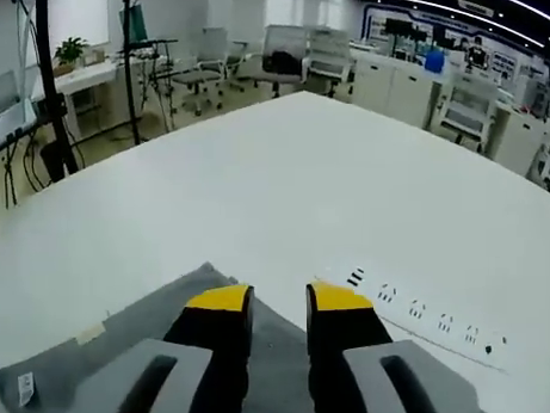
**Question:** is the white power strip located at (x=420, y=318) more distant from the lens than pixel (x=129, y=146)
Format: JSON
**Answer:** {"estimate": false}

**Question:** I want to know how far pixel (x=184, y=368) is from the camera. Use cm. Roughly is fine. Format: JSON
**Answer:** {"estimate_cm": 5}

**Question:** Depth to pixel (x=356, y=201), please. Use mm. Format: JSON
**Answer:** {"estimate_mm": 380}

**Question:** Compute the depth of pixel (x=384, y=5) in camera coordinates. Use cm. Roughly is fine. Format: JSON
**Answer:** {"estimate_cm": 453}

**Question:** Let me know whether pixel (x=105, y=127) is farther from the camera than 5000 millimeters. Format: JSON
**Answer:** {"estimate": false}

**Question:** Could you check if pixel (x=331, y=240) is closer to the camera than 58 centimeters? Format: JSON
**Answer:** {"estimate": true}

